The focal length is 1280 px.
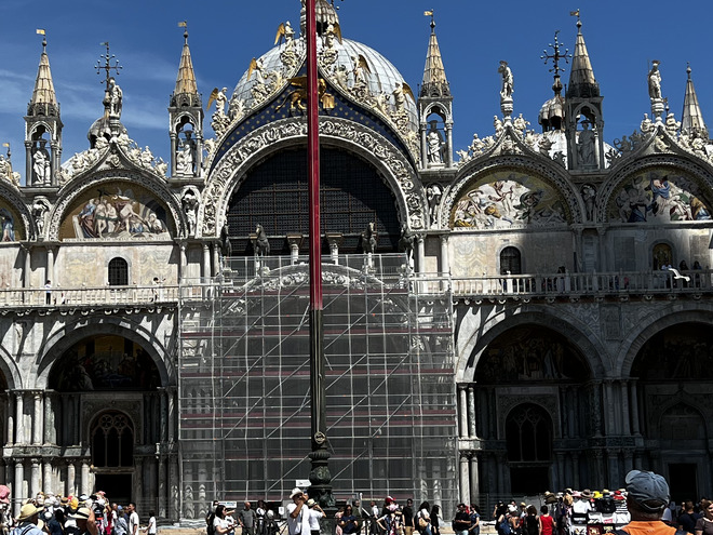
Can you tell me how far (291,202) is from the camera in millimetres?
44507

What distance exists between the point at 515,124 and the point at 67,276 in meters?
16.2

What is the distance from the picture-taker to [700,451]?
141 ft

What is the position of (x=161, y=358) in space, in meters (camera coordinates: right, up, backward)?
(-6.31, -2.93, -41.00)

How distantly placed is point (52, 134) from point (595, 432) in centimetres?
2097

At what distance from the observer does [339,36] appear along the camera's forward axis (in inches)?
2063

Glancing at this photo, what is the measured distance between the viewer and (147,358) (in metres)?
43.3

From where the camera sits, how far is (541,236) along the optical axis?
144 feet

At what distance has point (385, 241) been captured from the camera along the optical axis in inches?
1725

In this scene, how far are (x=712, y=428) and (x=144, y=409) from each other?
1868cm

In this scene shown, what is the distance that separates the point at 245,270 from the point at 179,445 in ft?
19.8

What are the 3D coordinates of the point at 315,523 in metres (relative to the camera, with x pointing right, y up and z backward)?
(-0.60, -3.76, -18.79)

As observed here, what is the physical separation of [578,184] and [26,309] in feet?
62.0

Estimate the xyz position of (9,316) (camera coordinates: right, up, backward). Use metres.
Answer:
(-11.31, -1.58, -40.91)

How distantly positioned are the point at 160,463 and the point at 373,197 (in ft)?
38.5

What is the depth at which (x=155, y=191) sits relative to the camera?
43840 millimetres

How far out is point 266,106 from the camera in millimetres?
44504

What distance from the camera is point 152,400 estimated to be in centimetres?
4287
